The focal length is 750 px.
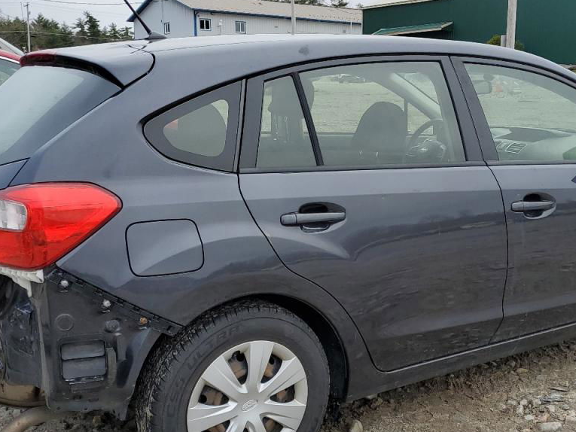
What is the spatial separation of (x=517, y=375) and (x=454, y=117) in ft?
4.58

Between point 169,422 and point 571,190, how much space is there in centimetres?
202

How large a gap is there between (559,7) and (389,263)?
3876cm

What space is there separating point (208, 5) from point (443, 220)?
59.0m

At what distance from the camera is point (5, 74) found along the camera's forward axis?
23.5 ft

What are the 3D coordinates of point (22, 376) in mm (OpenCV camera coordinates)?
(-868, 529, 2492)

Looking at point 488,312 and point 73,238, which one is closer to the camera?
point 73,238

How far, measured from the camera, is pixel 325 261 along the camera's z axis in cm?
267

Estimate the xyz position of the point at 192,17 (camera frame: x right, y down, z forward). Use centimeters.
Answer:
(-725, -1513, 5793)

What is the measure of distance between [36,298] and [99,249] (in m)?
0.25

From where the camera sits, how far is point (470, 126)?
315cm

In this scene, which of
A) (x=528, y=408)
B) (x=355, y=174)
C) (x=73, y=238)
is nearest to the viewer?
(x=73, y=238)

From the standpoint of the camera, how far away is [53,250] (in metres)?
2.33

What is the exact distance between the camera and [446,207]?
2947 mm

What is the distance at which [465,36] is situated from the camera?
44.4 metres

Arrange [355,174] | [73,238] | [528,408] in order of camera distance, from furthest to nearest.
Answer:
[528,408], [355,174], [73,238]

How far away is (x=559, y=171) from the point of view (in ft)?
10.8

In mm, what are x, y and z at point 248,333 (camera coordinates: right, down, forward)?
(-133, 401, 2554)

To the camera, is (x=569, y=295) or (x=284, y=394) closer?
(x=284, y=394)

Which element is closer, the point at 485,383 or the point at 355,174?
the point at 355,174

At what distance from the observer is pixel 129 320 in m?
2.40

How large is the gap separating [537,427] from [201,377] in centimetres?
157

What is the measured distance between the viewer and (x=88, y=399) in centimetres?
245
